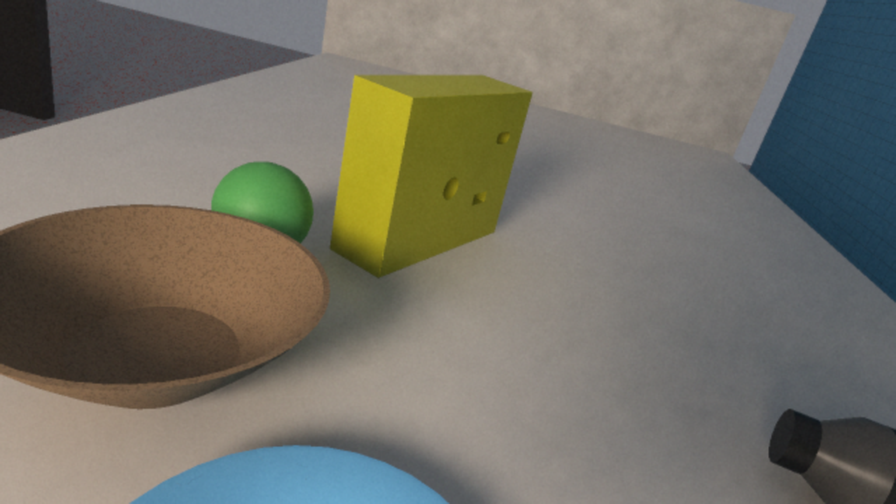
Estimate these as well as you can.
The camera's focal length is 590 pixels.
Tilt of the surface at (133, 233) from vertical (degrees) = 40
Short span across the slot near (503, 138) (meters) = 0.01
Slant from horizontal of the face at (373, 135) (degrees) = 90
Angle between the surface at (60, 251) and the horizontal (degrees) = 49
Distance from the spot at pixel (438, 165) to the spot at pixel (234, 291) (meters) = 0.17
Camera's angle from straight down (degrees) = 65
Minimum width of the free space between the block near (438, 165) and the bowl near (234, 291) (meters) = 0.08
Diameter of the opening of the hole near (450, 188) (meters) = 0.02
